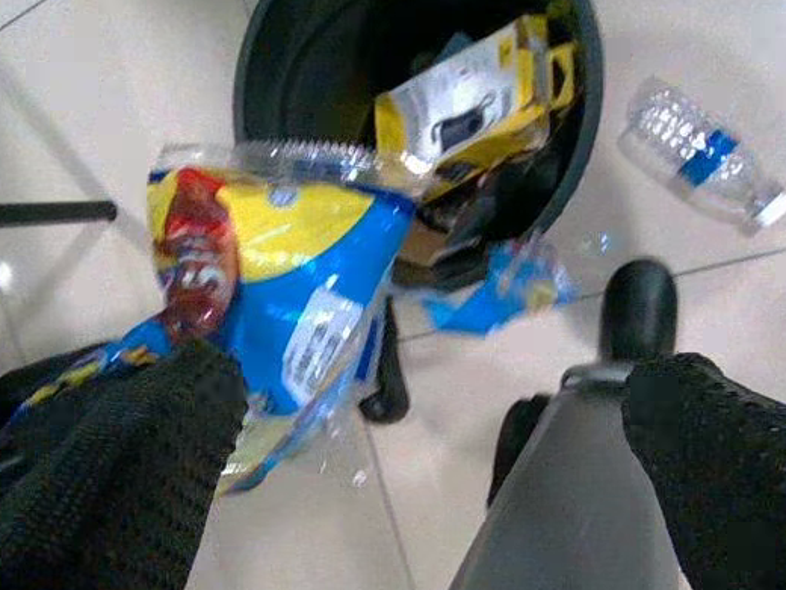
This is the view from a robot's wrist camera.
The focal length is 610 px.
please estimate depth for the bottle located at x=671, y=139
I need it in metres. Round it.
0.55 metres
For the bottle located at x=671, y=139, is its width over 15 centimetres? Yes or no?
no
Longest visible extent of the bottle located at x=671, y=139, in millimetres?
164 millimetres
